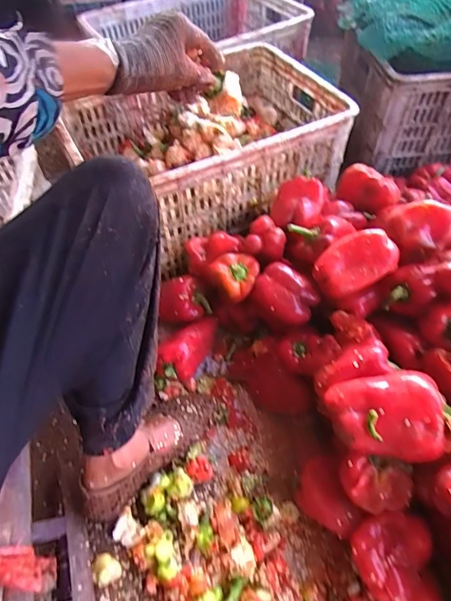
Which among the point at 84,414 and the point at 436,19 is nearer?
the point at 84,414

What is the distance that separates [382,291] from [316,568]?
39.3 cm

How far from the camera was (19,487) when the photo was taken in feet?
1.481

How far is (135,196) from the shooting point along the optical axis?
42.7 centimetres

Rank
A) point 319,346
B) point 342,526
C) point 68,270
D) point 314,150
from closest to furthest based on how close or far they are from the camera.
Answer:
point 68,270, point 342,526, point 319,346, point 314,150

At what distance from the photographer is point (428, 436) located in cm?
49.1

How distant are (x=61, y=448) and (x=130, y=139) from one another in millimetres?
661

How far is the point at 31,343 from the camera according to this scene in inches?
14.19

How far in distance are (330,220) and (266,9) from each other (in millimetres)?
753

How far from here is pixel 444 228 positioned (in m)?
0.601

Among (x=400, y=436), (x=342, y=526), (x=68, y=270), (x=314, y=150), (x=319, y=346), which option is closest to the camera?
(x=68, y=270)

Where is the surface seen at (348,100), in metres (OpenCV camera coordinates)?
(0.229, -0.374, 0.741)

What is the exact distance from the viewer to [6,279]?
15.31 inches

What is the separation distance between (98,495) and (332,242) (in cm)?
49.4

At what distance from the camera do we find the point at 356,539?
1.770ft

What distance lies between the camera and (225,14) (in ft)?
3.736

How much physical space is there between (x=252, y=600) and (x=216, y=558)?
0.066m

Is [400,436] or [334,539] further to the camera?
[334,539]

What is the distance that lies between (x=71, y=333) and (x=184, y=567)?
0.388 metres

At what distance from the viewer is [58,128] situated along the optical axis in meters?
0.693

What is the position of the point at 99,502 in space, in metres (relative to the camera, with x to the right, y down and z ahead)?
(-0.171, 0.272, 0.583)

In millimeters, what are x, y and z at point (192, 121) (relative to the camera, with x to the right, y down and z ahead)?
(-70, -375, 832)
